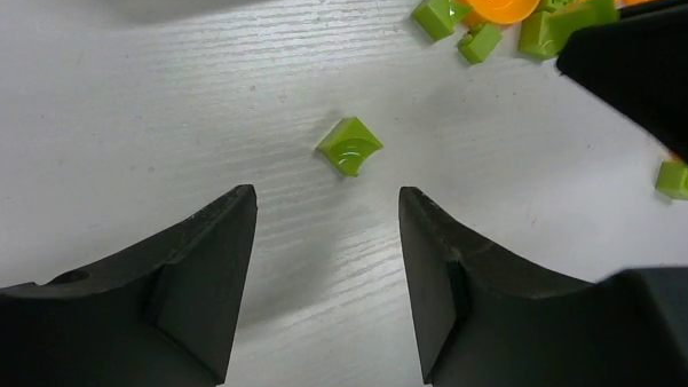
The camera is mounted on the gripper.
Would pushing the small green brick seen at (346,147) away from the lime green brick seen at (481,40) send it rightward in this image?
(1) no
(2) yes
1
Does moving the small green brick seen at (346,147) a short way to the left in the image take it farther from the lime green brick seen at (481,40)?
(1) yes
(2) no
1
